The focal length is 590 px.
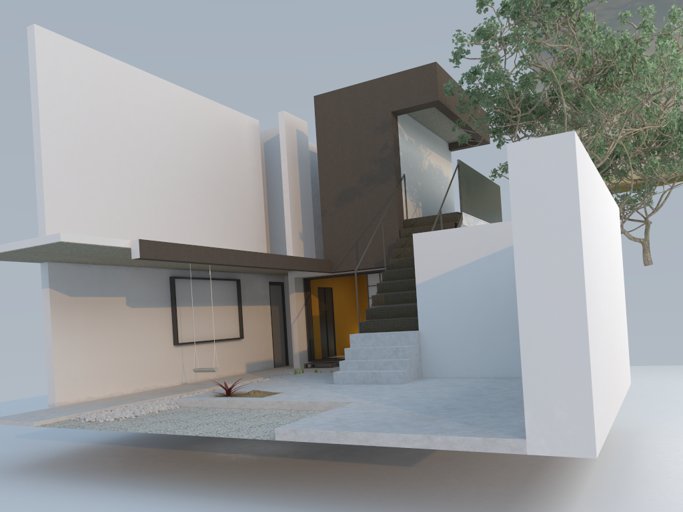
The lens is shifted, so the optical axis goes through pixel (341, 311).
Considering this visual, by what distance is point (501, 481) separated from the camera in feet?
19.7

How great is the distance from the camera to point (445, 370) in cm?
895

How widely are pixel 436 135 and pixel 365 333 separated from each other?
637 cm

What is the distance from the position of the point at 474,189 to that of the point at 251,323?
558cm

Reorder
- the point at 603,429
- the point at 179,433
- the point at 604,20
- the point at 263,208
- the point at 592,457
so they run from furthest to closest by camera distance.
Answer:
the point at 604,20 > the point at 263,208 > the point at 179,433 > the point at 603,429 > the point at 592,457

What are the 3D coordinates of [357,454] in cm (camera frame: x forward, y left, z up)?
(756, -21, -183)

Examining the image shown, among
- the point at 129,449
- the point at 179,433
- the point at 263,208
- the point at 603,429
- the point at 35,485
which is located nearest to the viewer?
the point at 603,429

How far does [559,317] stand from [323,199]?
8.68 meters

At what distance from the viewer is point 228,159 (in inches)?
500

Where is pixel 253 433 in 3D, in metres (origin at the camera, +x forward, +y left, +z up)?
(5.98, 0.90, -1.24)

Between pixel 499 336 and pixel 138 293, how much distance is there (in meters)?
6.16

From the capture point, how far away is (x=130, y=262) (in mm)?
9567

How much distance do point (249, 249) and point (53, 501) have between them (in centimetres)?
776

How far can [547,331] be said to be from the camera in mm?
4351

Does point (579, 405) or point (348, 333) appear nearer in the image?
point (579, 405)

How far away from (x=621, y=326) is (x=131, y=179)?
817cm

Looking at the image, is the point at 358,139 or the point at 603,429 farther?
the point at 358,139

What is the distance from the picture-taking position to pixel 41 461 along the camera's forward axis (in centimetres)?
836

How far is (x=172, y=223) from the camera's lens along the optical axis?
11149 millimetres

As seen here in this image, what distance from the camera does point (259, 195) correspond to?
1362cm

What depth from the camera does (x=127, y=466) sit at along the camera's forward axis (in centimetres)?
770

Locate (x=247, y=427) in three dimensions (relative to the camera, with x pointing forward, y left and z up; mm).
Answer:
(6349, 1018, -1252)

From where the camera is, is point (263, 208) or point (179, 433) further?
point (263, 208)
